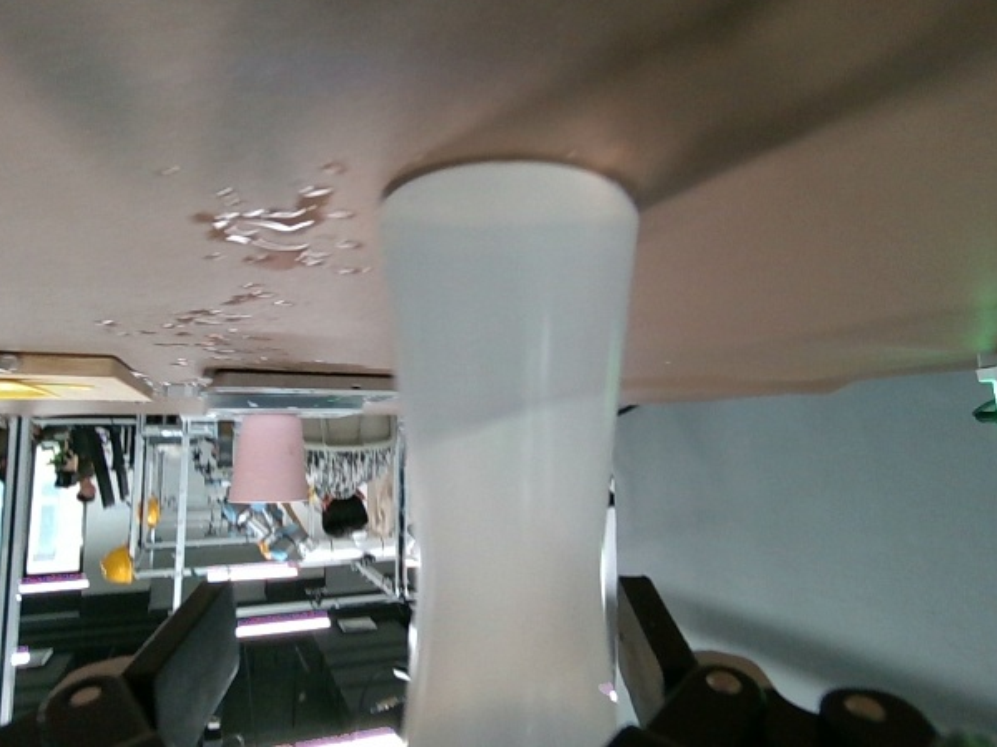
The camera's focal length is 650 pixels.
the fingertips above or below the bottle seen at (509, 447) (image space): below
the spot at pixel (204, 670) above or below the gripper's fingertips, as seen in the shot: below
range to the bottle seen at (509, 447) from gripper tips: 4 centimeters
